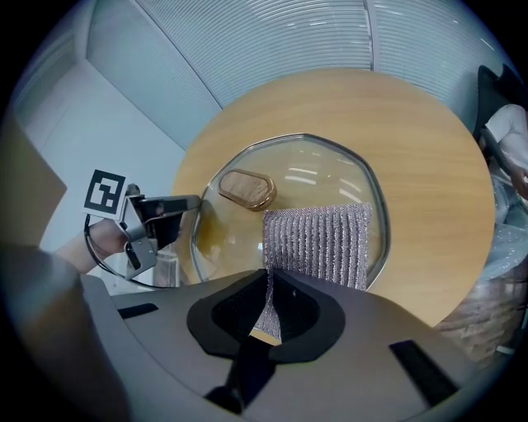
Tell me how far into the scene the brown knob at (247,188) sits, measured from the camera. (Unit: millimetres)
Roughly 111 millimetres.
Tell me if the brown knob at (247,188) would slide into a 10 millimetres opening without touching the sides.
no
